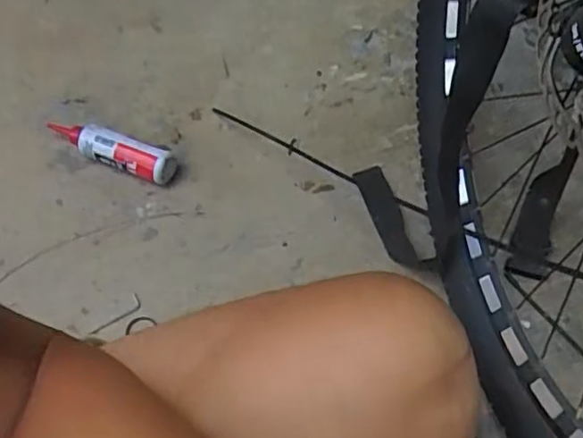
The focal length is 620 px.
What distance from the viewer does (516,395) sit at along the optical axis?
0.552 m

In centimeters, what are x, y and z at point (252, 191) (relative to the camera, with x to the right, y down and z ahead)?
(-4.7, -3.3, 75.4)

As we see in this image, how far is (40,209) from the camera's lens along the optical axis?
74.4 cm

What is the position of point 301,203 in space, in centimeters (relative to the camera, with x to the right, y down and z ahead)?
(1.2, -1.9, 75.5)

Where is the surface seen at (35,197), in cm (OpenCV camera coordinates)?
(-30.8, -2.5, 75.1)

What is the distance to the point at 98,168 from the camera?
773 mm

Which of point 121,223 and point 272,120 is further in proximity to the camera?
point 272,120

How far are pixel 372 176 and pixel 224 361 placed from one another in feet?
1.401

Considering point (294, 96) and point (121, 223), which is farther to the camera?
point (294, 96)

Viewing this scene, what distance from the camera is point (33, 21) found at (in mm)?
988

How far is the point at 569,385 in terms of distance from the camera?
620 mm

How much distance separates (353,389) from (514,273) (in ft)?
1.271

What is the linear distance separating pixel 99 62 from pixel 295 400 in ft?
2.366

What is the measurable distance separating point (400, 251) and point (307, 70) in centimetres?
32.8

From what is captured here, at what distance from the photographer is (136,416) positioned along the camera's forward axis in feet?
1.108

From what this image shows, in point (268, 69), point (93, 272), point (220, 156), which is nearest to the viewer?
point (93, 272)

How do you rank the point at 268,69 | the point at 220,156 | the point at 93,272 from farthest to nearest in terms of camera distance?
the point at 268,69 > the point at 220,156 > the point at 93,272

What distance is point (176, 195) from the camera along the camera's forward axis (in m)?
0.754

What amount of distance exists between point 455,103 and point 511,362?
0.249 meters

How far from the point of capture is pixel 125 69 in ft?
2.941

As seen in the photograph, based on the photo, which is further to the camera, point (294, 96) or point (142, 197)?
point (294, 96)

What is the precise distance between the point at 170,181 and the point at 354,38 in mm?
379

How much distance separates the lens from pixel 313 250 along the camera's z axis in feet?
2.335
